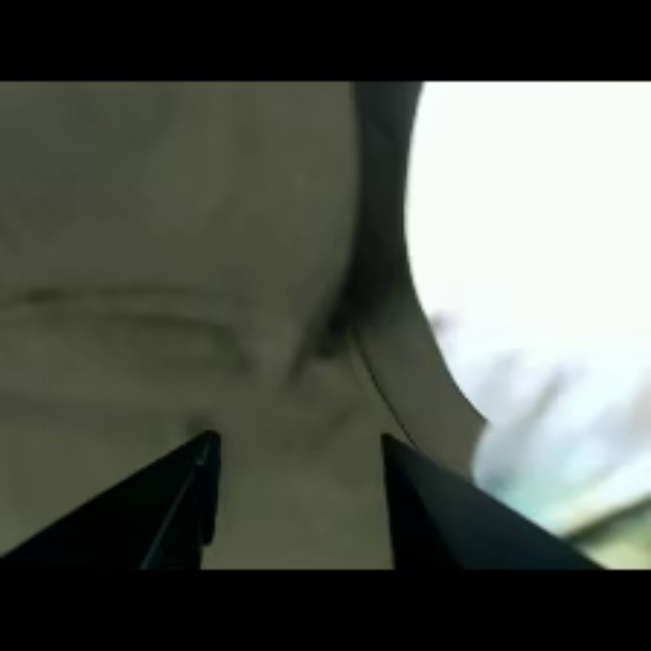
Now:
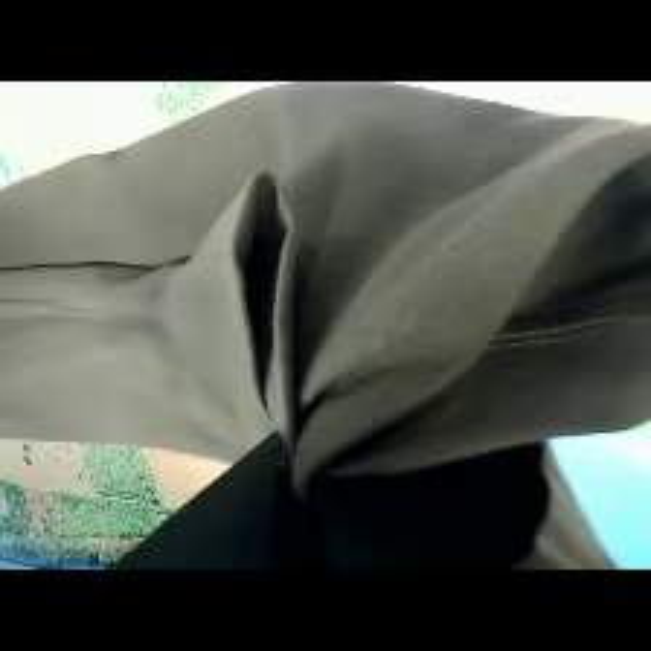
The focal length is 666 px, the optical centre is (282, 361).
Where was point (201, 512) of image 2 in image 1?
on the gripper
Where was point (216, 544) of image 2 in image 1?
on the gripper
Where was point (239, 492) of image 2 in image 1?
on the gripper
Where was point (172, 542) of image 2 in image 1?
on the gripper
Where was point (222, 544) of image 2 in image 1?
on the gripper
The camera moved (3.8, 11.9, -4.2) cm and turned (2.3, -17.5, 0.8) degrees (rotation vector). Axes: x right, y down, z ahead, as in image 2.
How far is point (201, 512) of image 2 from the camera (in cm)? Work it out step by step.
In image 1: it moves with the camera, so can't triangulate
Depth by eye: about 11.9 cm
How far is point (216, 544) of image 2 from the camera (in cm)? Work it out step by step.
In image 1: it moves with the camera, so can't triangulate
Depth by eye: about 10.6 cm
